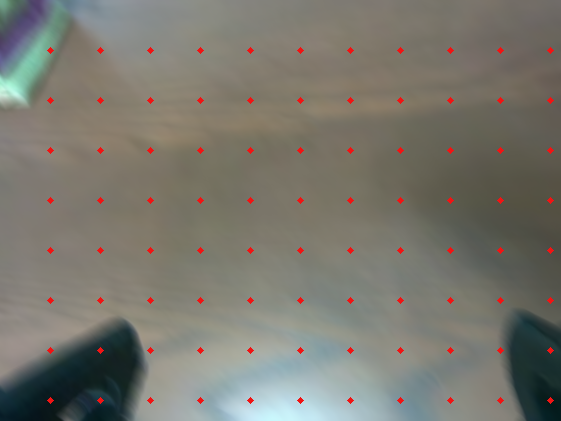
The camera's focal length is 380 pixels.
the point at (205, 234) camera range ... 335 mm
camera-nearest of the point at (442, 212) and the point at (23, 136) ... The point at (442, 212)
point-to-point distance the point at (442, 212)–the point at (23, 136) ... 503 mm
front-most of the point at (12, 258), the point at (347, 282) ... The point at (347, 282)
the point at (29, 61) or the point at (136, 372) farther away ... The point at (29, 61)
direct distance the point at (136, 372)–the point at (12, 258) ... 407 mm
